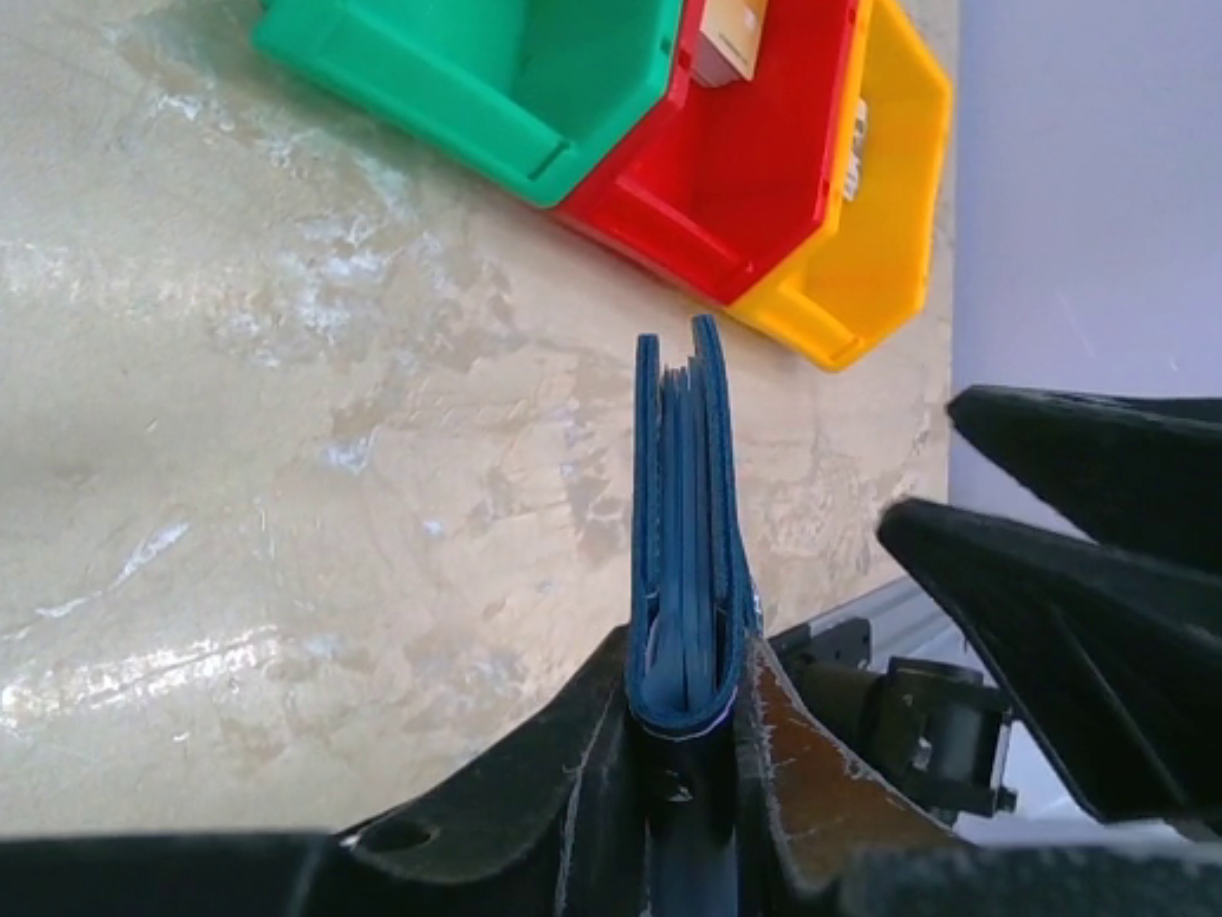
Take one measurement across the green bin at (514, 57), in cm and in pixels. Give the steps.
Real span ≈ 13.0 cm
Opposite edges: (282, 62), (670, 62)
Apparent span = 670 - 282 = 388 px
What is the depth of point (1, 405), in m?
0.247
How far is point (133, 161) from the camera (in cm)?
26.8
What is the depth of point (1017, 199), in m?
0.745
